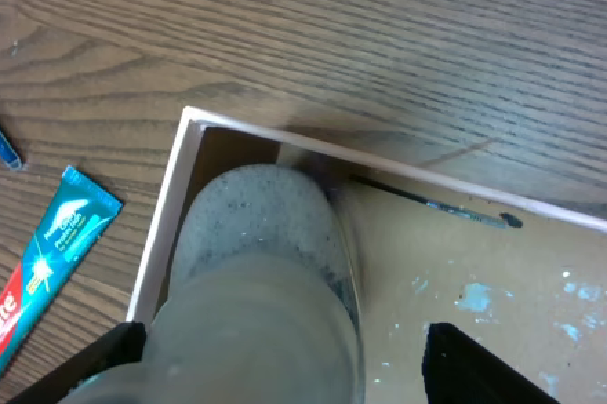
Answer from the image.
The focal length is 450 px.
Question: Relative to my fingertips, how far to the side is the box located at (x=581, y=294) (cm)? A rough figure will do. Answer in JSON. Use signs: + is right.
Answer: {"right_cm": 12}

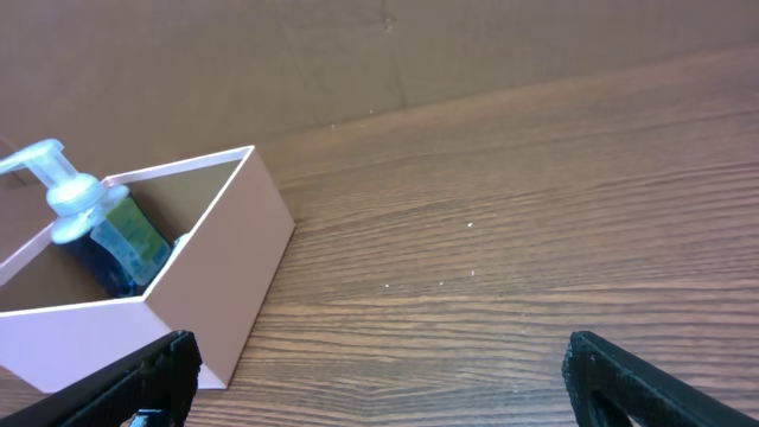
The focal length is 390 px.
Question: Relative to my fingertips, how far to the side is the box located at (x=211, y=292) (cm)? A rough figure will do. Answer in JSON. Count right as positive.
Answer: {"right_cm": -12}

